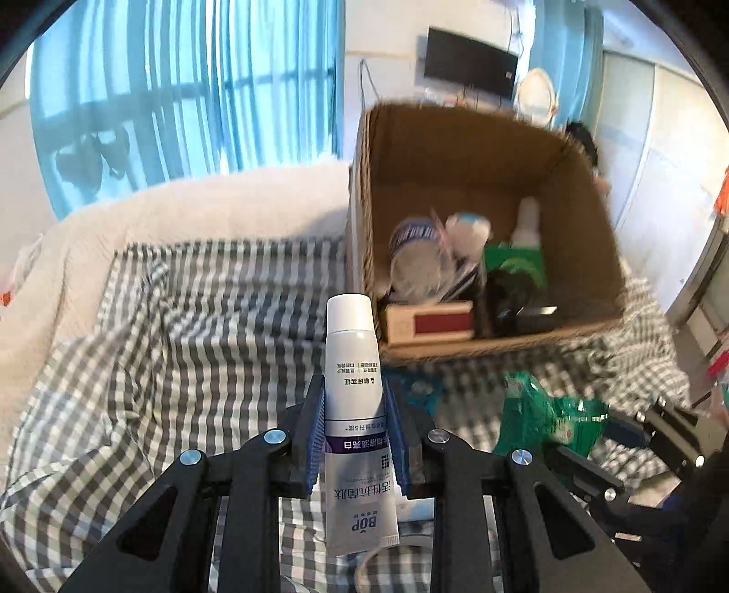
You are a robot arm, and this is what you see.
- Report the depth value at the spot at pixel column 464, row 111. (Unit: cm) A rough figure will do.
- 20 cm
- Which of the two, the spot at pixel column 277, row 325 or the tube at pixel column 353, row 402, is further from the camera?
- the spot at pixel column 277, row 325
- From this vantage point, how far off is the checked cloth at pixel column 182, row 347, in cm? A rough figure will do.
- 25 cm
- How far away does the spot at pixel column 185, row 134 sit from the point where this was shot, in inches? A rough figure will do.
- 47 in
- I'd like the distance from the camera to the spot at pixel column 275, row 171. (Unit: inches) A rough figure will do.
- 19 in
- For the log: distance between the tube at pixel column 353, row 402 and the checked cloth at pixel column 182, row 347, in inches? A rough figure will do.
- 9 in
